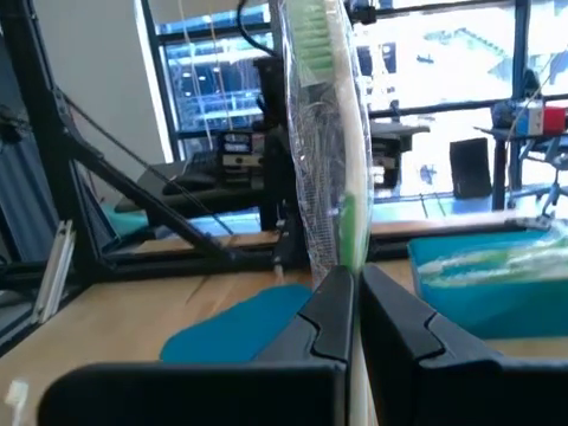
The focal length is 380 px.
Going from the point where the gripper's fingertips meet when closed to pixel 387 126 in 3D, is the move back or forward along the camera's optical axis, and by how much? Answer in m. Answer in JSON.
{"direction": "forward", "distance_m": 0.278}

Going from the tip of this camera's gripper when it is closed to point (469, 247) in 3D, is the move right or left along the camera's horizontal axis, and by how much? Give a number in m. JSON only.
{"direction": "right", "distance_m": 0.199}

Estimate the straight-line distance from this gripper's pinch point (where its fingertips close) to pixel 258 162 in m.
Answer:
0.28

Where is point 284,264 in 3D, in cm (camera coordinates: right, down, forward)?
(0.3, 7.8, 58.7)

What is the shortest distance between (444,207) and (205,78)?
2388 millimetres

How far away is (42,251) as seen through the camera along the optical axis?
8.580 feet

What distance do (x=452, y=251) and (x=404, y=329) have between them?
42.2 cm

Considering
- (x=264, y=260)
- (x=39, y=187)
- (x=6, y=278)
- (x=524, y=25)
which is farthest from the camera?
(x=524, y=25)

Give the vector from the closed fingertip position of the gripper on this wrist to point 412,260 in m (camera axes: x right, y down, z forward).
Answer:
(0.129, 0.037, 0.329)

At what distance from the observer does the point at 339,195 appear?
104 millimetres

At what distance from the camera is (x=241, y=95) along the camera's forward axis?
3463mm

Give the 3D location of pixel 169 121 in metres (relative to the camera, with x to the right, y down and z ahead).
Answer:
(-1.022, -0.833, 3.601)

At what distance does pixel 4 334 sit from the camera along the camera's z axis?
20.44 inches

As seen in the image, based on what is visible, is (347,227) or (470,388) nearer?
(470,388)

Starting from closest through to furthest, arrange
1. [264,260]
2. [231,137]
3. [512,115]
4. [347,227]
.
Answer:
[347,227] → [231,137] → [264,260] → [512,115]

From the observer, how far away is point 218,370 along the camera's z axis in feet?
0.12

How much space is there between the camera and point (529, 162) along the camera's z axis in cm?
313.8

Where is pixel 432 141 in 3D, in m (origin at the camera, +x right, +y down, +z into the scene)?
(1.347, -0.648, 3.353)

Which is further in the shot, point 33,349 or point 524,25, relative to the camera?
point 524,25

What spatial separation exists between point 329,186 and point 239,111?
3.54m

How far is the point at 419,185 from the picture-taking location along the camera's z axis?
348.6 centimetres

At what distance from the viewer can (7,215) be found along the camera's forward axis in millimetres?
2420

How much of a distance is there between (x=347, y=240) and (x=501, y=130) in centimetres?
244.0

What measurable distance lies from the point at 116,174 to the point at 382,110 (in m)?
3.13

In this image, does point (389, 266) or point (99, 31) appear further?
point (99, 31)

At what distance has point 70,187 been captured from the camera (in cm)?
59.5

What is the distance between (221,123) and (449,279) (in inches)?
133.44
